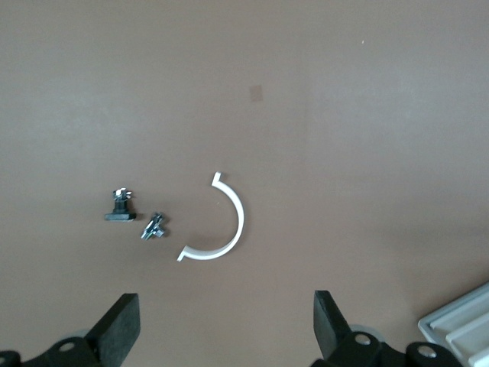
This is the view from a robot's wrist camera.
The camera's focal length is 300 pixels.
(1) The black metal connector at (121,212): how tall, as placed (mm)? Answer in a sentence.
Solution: The black metal connector at (121,212) rises 23 millimetres from the table.
